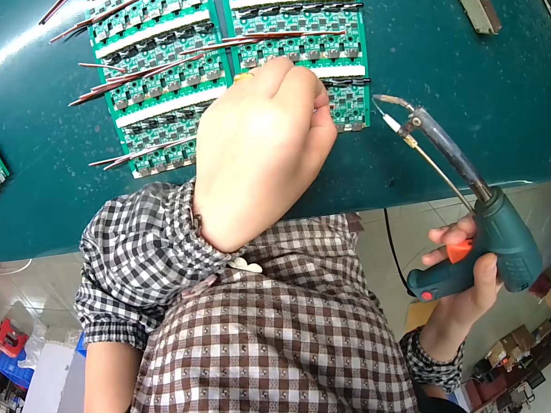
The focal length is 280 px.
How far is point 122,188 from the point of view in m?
0.232

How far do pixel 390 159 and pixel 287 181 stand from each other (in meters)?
0.134

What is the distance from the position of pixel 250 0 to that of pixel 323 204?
19.3cm

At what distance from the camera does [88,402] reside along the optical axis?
0.154 m

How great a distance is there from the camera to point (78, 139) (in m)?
0.202

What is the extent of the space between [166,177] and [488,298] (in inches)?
11.87

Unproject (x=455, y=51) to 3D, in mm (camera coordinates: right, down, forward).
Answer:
(173, -147, 192)

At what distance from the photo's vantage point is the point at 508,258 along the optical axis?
0.152 m

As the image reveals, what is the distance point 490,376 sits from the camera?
2.204m

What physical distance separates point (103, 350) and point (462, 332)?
0.354m

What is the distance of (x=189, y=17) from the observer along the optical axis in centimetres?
16.1

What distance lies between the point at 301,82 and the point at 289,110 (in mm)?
27

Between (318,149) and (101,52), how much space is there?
0.185 m

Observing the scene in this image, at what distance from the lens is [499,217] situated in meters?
0.150

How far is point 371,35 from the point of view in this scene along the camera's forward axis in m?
0.187

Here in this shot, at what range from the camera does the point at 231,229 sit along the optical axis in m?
0.173

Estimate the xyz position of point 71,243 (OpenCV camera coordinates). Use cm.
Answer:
(-25.0, 4.5, 27.3)

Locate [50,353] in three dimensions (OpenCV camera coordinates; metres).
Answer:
(-1.533, 1.012, 1.230)
